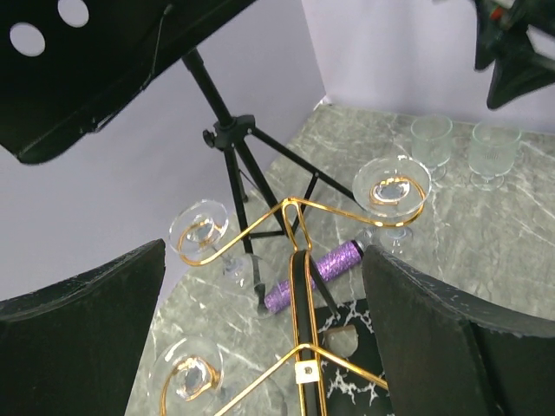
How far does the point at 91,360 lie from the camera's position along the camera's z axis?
91 millimetres

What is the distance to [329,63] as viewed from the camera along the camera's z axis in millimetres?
850

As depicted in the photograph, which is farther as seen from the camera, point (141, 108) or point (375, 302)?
point (141, 108)

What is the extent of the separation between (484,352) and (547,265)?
1.884 ft

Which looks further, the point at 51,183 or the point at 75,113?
the point at 51,183

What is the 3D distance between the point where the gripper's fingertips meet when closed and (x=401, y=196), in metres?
0.21

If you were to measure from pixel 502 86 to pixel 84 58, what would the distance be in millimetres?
419

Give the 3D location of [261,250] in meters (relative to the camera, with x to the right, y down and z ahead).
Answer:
(-0.030, 0.083, 0.691)

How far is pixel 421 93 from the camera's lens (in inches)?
30.11

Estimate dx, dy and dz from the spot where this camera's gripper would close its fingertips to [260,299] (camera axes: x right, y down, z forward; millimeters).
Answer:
(-21, 134, 430)

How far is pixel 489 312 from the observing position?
3.01 inches

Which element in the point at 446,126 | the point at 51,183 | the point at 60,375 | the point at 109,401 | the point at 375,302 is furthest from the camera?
the point at 446,126

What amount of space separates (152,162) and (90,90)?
31.6cm

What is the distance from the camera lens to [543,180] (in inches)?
22.91

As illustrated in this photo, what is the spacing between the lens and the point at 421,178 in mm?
315

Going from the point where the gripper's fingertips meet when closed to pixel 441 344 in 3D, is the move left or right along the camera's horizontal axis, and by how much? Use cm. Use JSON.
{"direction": "right", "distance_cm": 4.4}

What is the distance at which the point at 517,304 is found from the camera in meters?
0.48

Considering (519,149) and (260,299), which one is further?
(519,149)

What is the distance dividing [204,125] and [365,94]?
1.428ft

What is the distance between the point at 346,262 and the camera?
1.902ft

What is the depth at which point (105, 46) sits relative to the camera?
0.965ft

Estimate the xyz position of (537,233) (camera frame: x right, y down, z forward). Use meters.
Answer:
(0.414, 0.037, 0.532)

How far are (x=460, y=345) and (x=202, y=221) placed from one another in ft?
1.08

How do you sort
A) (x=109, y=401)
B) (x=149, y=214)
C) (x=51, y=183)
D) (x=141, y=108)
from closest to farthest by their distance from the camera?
(x=109, y=401)
(x=51, y=183)
(x=141, y=108)
(x=149, y=214)

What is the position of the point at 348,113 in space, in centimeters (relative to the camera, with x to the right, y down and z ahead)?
(18.3, -24.5, 86.2)

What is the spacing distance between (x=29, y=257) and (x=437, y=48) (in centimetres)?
80.8

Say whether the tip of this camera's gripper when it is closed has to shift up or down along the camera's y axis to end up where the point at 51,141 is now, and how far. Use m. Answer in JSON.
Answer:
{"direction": "up", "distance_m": 0.076}
